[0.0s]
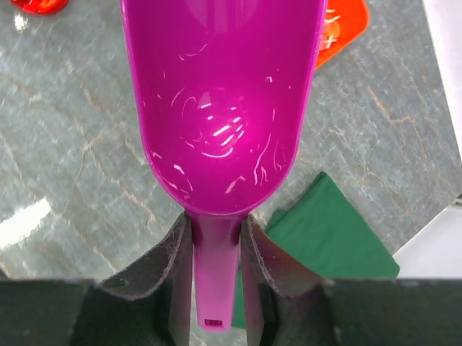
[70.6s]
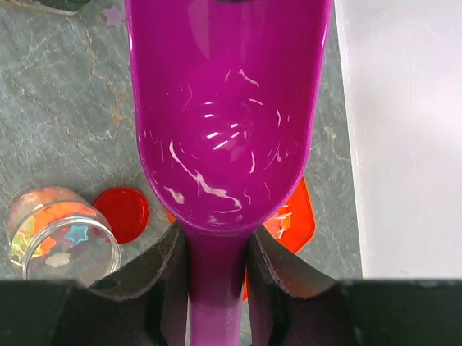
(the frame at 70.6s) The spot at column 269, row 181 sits 11 cm from the camera.
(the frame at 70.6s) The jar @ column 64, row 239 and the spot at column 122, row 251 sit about 16 cm from each other.
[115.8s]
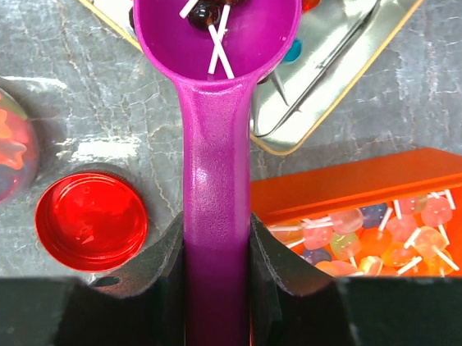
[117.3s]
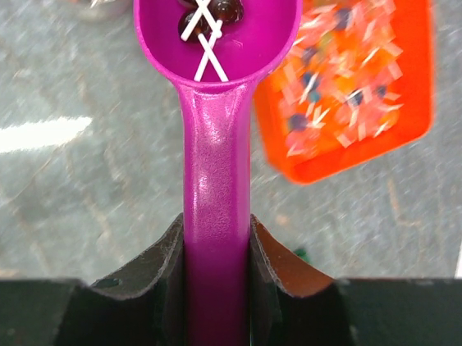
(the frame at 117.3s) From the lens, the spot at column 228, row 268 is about 11 cm away.
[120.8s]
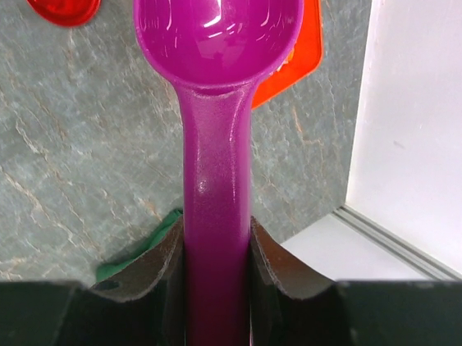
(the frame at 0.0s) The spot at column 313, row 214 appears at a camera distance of 46 cm.
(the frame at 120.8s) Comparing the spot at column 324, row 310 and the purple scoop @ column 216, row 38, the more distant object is the purple scoop @ column 216, row 38.
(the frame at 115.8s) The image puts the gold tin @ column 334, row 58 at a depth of 20 cm.
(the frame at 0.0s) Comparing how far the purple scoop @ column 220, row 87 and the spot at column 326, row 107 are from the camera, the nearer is the purple scoop @ column 220, row 87.
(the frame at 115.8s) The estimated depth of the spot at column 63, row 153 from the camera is 19 cm.
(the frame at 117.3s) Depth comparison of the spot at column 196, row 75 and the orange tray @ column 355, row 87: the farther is the orange tray @ column 355, row 87.
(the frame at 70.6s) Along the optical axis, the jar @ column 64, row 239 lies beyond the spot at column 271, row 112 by 11 cm.
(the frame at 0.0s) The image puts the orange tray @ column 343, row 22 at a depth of 44 cm.
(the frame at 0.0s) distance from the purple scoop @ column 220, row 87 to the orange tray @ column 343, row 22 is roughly 41 cm
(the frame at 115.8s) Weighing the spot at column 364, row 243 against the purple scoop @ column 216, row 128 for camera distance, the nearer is the purple scoop @ column 216, row 128.
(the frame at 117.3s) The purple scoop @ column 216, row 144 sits 10 cm from the camera.
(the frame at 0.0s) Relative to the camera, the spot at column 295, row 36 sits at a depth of 10 cm.
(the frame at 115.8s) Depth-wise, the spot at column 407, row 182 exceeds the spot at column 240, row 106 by 7 cm.
